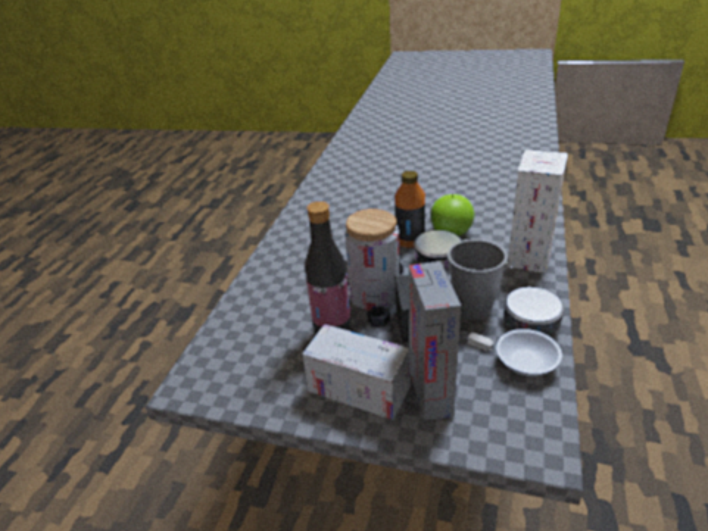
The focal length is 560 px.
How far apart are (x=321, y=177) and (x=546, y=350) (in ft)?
2.37

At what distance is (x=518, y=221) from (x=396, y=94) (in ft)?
3.19

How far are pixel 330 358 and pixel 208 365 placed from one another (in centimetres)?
22.2

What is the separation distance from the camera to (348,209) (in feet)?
3.97

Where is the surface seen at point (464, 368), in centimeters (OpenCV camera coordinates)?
(15.8, 14.8, 81.1)

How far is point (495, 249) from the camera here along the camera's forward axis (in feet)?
2.89

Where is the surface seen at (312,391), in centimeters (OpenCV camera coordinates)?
(-5.8, 17.9, 78.8)

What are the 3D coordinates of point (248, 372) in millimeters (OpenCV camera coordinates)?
(-158, 160, 829)

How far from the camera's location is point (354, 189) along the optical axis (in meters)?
1.28

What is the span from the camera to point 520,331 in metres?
0.83

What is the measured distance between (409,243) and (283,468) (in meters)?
0.91

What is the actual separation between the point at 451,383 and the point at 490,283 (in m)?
0.20

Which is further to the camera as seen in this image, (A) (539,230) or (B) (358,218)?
(A) (539,230)

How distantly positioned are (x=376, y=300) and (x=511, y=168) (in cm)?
59.3

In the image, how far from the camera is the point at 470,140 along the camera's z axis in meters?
1.46

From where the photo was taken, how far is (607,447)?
64.27 inches

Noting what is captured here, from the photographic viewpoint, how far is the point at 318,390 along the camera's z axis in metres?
0.78

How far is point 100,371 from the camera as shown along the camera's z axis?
6.575 feet

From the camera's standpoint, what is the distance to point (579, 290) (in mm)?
2213
